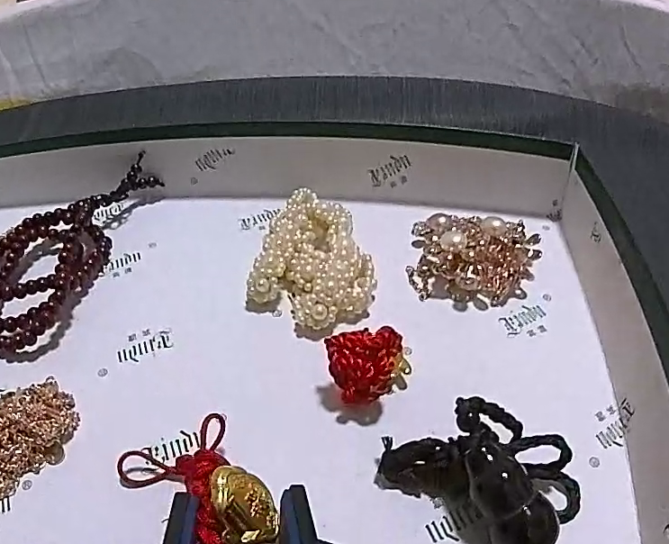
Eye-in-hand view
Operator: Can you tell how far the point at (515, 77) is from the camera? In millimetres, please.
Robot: 380
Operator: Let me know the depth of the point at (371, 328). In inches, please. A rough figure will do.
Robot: 7
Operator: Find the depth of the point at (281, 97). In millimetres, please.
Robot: 354
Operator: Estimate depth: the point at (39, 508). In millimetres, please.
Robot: 122
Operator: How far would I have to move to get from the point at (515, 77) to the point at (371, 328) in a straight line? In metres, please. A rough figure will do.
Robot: 0.29
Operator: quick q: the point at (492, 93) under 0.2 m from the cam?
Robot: no
